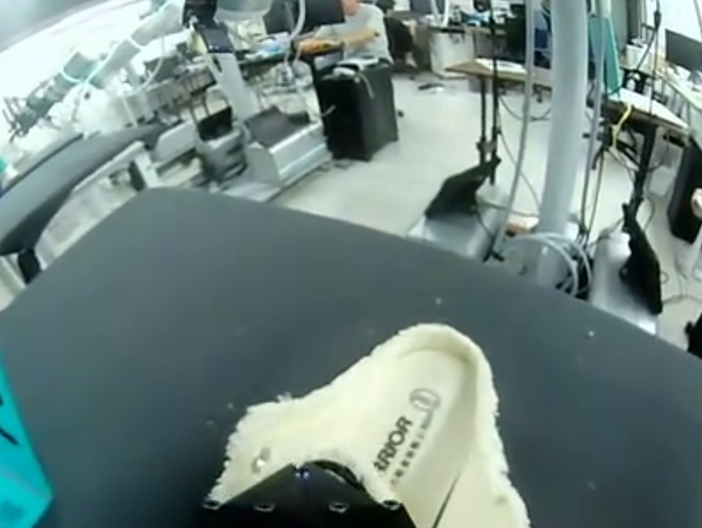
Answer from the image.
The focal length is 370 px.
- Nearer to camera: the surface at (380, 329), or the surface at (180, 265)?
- The surface at (380, 329)
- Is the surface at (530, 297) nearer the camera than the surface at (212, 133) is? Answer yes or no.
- Yes
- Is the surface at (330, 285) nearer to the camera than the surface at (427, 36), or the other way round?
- The surface at (330, 285)
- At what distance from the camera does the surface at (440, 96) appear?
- Around 335 centimeters
